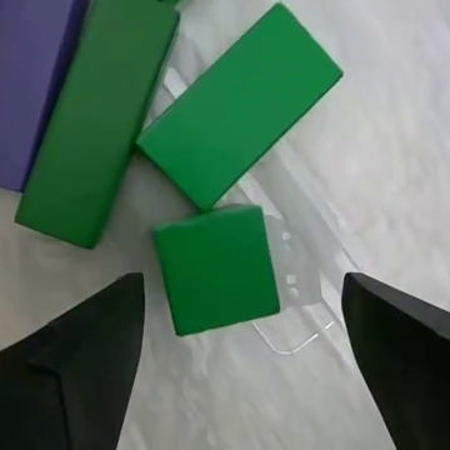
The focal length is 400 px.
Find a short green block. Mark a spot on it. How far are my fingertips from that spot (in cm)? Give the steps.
Where the fingertips would meet: at (239, 294), depth ≈ 10.9 cm
Short green block: at (216, 270), depth ≈ 12.0 cm
Ahead = object depth - fingertip depth = 12.0 - 10.9 = 1.1 cm
Right of the fingertips ≈ -0.6 cm
Down from the fingertips ≈ -0.5 cm
Distance = √(ahead² + right² + down²) = √(1.1² + (-0.6)² + (-0.5)²) = 1.3 cm
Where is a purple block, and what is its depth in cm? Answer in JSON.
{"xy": [6, 86], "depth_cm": 12.1}
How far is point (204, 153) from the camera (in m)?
0.131
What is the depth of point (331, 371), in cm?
16.6
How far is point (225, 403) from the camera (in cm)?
16.1
